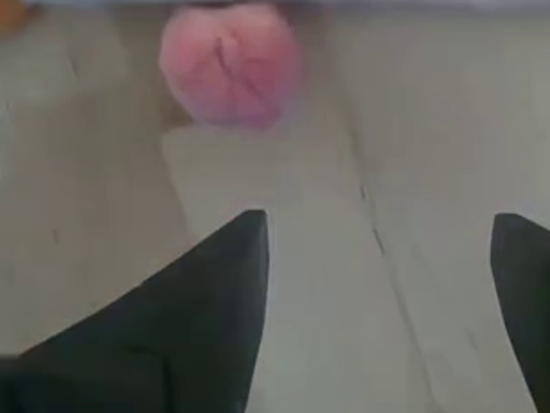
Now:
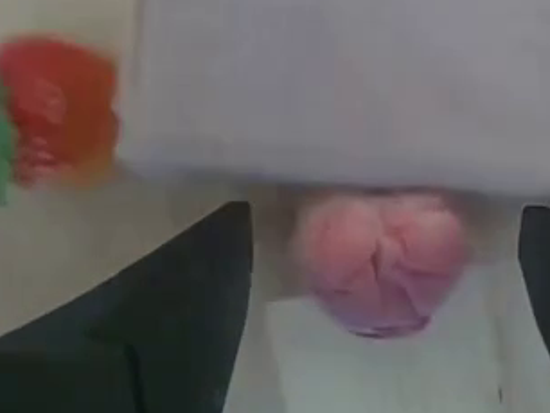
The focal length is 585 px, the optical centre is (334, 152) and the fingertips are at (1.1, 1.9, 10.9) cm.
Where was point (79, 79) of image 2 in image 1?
out of view
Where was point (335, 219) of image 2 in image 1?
[186, 30]
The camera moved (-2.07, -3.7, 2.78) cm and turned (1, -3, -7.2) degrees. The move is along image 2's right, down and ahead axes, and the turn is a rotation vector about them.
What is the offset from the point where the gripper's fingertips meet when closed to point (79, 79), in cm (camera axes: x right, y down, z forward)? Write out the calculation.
Match in image 1: out of view, so can't triangulate
Depth ≈ 9.4 cm
Right of the camera = (x − centre x) × depth ÷ focal length = (79 − 334) × 9.4 ÷ 585 = -4.1 cm
Down from the camera = (y − centre y) × depth ÷ focal length = (79 − 152) × 9.4 ÷ 585 = -1.2 cm
Offset = (right, down, depth) − fingertips = (-4.1, -1.2, 9.4) − (1.1, 1.9, 10.9) = (-5.2, -3.1, -1.5) cm
Between the fingers? no
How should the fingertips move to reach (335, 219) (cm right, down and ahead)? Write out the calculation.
Match in image 1: (186, 30)
Lens distortion: small
Corrected for the turn = (186, 30) rotated by (-1, 3, 7.2) degrees = (234, 26)
Parallax in y = 26 − 219 = -193 px
Pixels from centre = 26 − 152 = -126 px
Depth = (focal length × move down − pixels from centre × move ahead) ÷ parallax = (585 × (-3.7) − (-126) × 2.78) ÷ (-193) = (-2164.5 − (-350.28)) ÷ (-193) = -1814.22 ÷ (-193) = 9.4 cm
Right of the camera = (x − centre x) × depth ÷ focal length = (335 − 334) × 9.4 ÷ 585 = 0.0 cm
Down from the camera = (y − centre y) × depth ÷ focal length = (219 − 152) × 9.4 ÷ 585 = 1.1 cm
Offset = (right, down, depth) − fingertips = (0.0, 1.1, 9.4) − (1.1, 1.9, 10.9) = (-1.1, -0.8, -1.5) cm
Between the fingers? maybe
